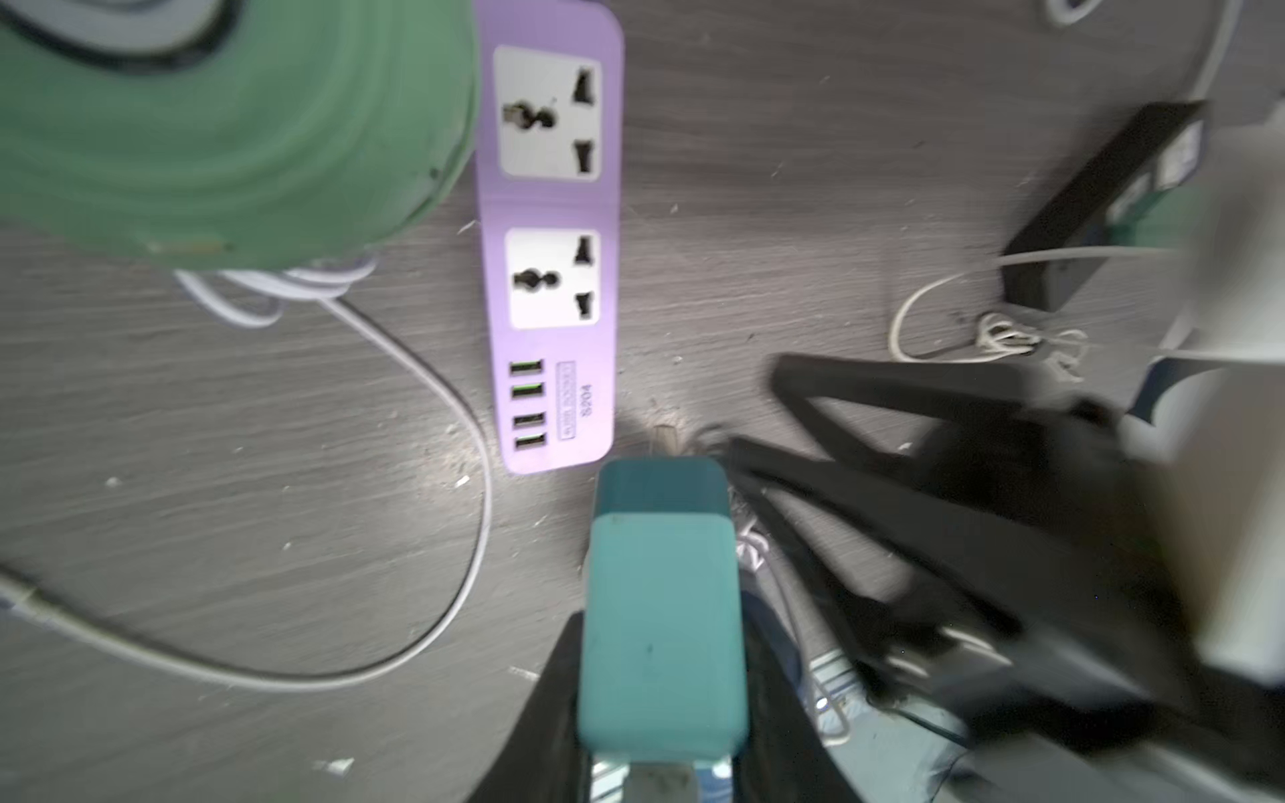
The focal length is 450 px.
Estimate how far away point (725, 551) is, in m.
0.072
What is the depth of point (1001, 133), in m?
0.267
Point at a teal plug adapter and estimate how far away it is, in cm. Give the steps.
Pixel: (660, 591)
Edges: (585, 609), (740, 609)
Apparent size = 740 - 585 = 155 px
True size: about 2.4 cm
Depth = focal length * true size / apparent size = 450 * 2.4 / 155 = 7.0 cm
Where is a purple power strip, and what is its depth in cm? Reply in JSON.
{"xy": [557, 243], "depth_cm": 15.8}
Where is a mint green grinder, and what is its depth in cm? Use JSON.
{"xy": [207, 126], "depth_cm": 5.5}
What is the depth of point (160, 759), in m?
0.202
